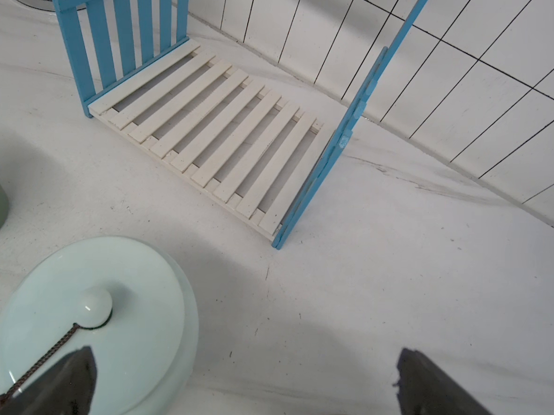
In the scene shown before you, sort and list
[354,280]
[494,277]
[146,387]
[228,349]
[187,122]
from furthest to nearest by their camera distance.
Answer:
[494,277] → [187,122] → [354,280] → [228,349] → [146,387]

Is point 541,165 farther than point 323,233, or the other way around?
point 541,165

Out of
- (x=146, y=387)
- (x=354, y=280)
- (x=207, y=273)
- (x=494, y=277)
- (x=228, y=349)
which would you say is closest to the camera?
(x=146, y=387)

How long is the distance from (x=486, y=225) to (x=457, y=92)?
18.9 cm

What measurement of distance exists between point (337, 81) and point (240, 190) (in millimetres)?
304

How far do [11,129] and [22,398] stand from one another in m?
0.395

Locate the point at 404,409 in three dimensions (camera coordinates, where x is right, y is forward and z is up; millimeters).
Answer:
(37, 101, -55)

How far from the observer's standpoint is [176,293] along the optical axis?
19.1 centimetres

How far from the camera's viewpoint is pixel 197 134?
41.5cm

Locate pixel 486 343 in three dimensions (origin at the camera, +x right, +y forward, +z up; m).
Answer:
(0.236, 0.393, -0.143)

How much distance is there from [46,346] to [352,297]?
0.293 metres

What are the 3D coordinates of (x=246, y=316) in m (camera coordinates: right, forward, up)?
(-0.032, 0.320, -0.101)

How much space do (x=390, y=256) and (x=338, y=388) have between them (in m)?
0.165

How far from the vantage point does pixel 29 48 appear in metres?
0.408

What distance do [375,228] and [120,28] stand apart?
15.68 inches

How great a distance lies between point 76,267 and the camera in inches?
7.18

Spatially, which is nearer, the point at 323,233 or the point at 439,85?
the point at 323,233

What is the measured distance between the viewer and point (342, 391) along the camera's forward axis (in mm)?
314

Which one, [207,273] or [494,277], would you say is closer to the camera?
[207,273]

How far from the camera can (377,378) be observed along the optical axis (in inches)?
13.05

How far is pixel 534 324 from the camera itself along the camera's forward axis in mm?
428

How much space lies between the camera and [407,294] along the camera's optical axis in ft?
1.285

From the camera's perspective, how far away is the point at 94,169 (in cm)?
34.8
